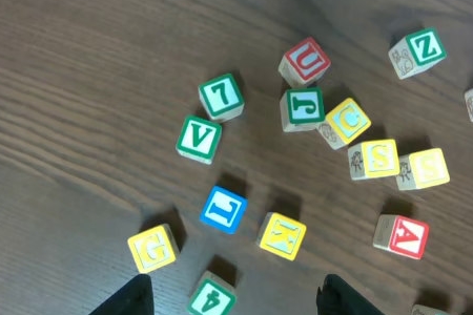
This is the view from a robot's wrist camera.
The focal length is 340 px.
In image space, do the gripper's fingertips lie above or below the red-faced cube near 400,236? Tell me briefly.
In the image, the gripper's fingertips are below the red-faced cube near 400,236.

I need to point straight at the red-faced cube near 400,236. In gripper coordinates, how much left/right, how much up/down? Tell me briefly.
Go 0.137 m right and 0.097 m down.

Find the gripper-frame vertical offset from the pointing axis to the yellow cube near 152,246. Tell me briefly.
Move 0.096 m down.

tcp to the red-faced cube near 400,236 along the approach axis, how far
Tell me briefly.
0.157 m in the pointing direction.

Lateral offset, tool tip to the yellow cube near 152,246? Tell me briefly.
0.063 m left, roughly.

